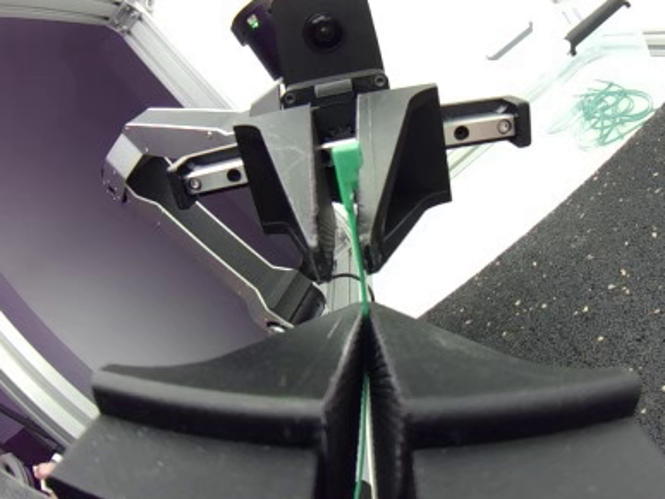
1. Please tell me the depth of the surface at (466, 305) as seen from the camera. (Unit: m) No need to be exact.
0.44 meters.
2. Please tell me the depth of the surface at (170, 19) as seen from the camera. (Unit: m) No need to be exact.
0.69 meters.
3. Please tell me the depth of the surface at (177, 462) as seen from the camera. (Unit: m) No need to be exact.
0.04 meters.
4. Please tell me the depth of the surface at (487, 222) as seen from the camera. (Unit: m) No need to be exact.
0.55 meters.
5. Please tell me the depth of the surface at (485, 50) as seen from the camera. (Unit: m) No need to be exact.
0.69 meters.
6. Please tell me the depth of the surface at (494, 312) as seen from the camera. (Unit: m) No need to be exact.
0.40 meters.
